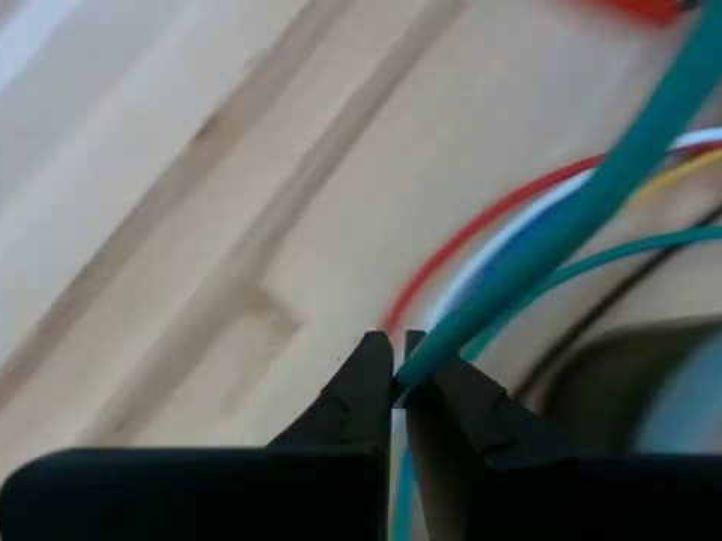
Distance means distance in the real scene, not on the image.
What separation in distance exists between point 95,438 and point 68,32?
0.587ft

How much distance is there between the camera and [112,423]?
185mm

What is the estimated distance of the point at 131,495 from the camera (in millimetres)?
34

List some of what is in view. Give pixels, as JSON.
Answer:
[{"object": "green cord", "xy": [566, 227]}]

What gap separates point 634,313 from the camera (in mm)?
187

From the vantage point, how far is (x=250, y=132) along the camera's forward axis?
0.672 ft

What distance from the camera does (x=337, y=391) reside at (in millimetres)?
74

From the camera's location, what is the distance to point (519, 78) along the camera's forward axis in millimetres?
206

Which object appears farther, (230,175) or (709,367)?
(230,175)

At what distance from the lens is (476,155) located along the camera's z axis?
0.200 m

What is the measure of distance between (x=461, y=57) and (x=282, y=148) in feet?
0.279

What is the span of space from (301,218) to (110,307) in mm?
85

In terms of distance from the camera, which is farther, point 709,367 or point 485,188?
point 485,188

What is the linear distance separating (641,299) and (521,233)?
0.168 ft

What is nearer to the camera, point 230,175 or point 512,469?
point 512,469

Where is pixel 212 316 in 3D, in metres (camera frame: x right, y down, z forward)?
(-0.059, 0.018, 0.191)

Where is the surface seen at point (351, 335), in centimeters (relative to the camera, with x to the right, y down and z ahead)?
(-0.4, 2.5, 18.9)

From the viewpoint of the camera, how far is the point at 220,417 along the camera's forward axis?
0.605 feet
